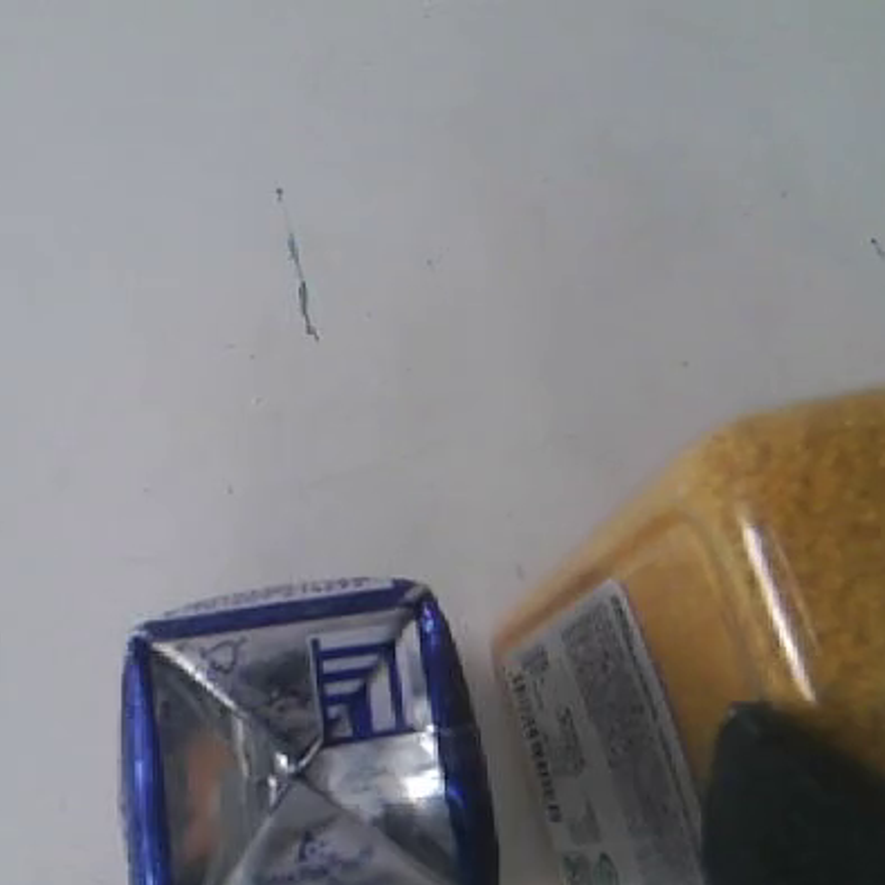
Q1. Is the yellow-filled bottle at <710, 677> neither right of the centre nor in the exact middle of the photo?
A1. no

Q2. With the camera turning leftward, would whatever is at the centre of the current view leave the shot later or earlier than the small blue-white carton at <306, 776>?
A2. earlier

